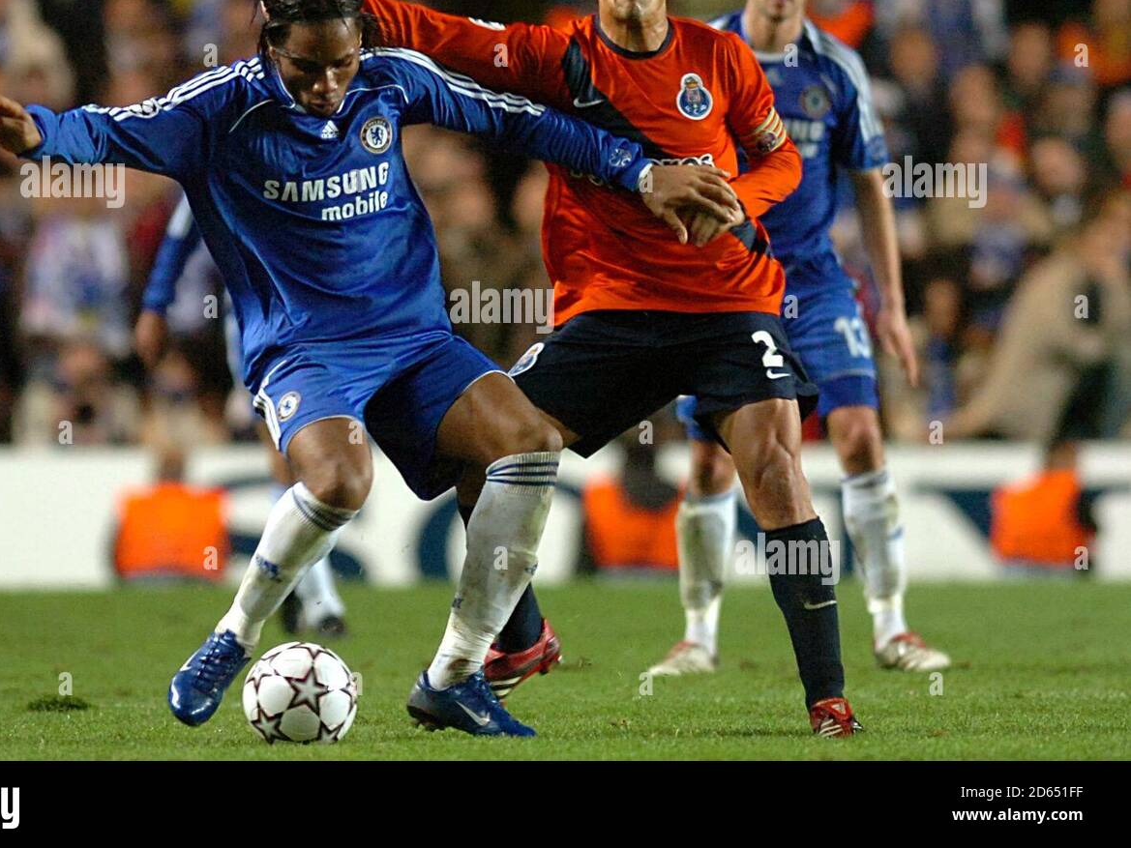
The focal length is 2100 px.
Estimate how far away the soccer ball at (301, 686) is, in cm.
611.7
